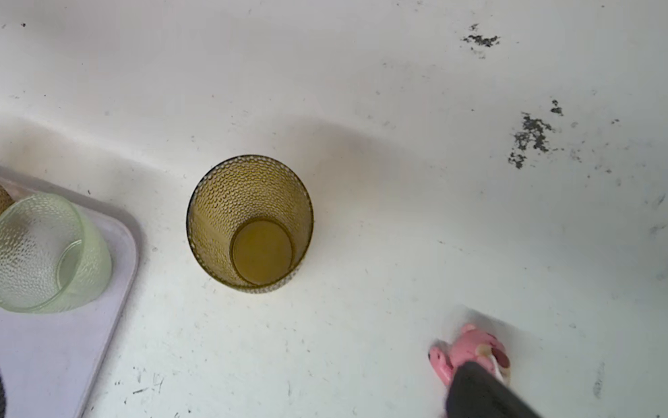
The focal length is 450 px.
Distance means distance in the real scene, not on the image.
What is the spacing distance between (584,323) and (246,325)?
229mm

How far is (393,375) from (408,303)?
4.7 cm

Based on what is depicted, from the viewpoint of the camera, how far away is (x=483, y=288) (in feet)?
1.219

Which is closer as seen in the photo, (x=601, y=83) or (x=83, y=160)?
(x=83, y=160)

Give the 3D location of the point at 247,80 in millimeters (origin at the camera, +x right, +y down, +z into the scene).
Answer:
(-79, -111, 405)

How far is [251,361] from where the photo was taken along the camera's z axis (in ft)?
1.133

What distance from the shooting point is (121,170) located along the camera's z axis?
0.376 meters

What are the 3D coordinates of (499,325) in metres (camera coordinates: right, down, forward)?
(0.107, 0.070, 0.365)

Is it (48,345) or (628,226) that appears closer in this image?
(48,345)

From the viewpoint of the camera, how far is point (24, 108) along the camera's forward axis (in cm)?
38.5

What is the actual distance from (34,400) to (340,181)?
28.2cm

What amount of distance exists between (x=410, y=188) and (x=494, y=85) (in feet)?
0.378

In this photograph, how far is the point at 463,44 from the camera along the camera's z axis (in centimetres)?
42.6

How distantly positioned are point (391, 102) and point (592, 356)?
0.210 metres

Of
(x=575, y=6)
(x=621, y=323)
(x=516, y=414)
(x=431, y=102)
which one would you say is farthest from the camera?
(x=575, y=6)

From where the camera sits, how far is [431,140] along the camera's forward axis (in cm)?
39.9

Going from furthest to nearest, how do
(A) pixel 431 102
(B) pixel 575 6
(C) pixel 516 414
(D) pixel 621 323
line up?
(B) pixel 575 6
(A) pixel 431 102
(D) pixel 621 323
(C) pixel 516 414

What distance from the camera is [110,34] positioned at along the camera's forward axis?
0.411 metres

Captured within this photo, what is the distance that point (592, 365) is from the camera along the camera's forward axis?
363 mm

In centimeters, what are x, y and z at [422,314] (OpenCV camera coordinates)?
(5.7, 6.6, 36.3)

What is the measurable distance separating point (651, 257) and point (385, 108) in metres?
0.202

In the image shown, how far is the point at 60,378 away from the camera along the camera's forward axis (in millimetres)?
328

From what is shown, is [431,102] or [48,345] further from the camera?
[431,102]
